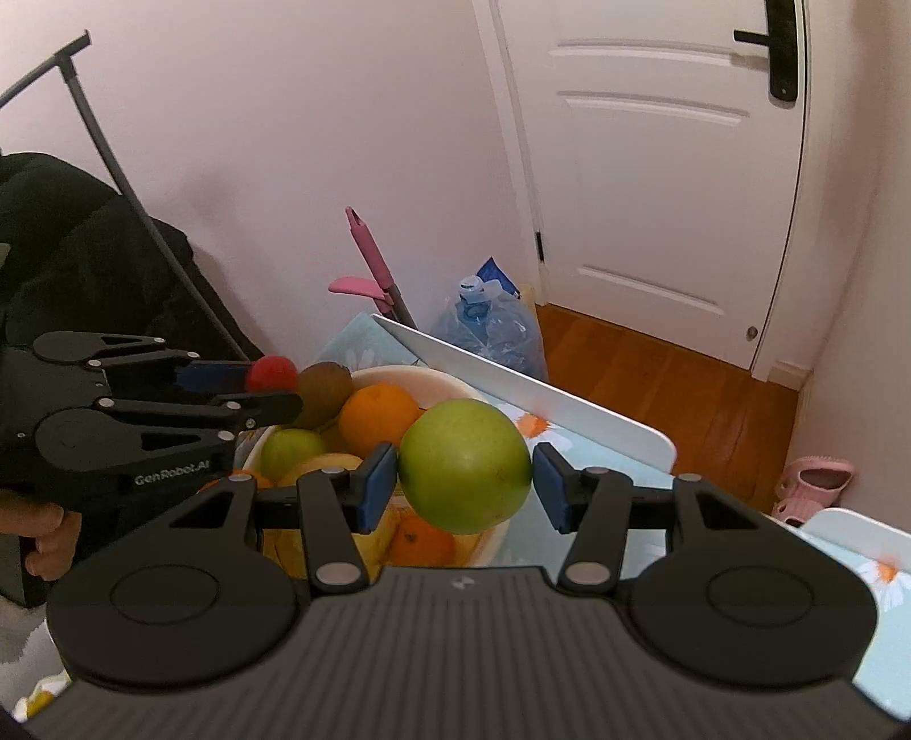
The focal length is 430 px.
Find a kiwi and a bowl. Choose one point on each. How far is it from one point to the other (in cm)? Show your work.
Kiwi: pixel (324, 383), depth ≈ 28.6 cm
Bowl: pixel (428, 386), depth ≈ 31.0 cm
Difference across the image ≈ 7.2 cm
Depth difference = 31.0 - 28.6 = 2.4 cm
Distance = √(difference across the image² + depth difference²) = √(7.2² + 2.4²) = 7.6 cm
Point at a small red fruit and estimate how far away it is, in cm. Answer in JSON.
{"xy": [270, 373], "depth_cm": 21.4}
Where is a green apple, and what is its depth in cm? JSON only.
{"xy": [289, 448], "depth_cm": 26.1}
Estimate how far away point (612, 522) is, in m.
0.071
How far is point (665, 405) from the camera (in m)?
1.129
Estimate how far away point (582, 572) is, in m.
0.057
